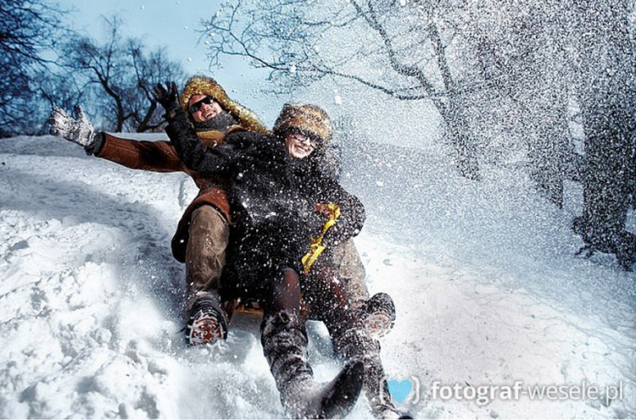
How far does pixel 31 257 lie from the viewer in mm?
2043

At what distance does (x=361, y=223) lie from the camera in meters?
2.11

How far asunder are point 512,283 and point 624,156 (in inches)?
82.6

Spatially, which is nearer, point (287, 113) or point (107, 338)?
point (107, 338)

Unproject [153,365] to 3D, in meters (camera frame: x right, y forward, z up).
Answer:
(-0.57, 1.41, -0.54)

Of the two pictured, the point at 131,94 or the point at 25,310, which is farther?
the point at 131,94

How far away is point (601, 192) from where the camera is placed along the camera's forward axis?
148 inches

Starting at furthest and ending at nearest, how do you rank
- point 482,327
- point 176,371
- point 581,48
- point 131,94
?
point 131,94
point 581,48
point 482,327
point 176,371

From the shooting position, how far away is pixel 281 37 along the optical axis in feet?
20.9

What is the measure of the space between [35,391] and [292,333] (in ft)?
2.64

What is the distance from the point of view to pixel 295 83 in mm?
6242

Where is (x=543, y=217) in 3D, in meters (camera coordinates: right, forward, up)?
(2.18, 3.92, -0.07)

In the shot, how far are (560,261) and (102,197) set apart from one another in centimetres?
362

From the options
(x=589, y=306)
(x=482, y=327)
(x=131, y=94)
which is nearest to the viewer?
(x=482, y=327)

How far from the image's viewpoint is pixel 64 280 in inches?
72.1

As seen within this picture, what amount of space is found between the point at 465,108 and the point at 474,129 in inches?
11.9

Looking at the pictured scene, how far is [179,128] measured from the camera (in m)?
1.82

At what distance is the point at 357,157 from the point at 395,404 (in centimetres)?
432

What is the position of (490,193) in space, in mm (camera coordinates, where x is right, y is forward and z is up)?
(1825, 4293, 175)

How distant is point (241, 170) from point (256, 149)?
0.14m

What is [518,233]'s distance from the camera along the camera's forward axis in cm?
361

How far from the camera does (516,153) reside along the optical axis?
178 inches

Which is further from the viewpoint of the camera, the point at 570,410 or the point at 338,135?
the point at 338,135
